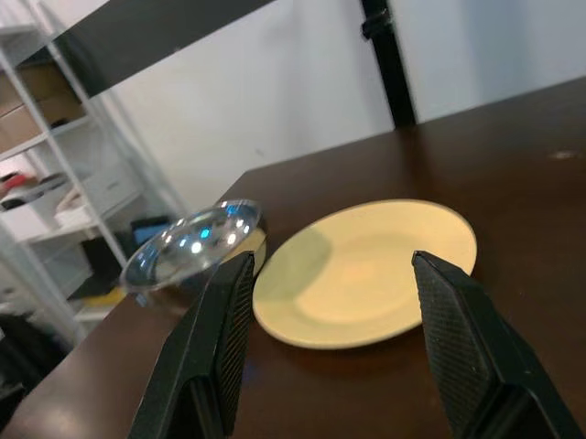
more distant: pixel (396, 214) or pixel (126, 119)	Pixel (126, 119).
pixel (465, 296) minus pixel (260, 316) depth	-0.228m.
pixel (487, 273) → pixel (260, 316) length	0.178m.
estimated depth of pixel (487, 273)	0.275m.
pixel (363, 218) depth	0.398m.
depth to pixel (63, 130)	1.170m.
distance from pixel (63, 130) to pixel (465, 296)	1.363m.
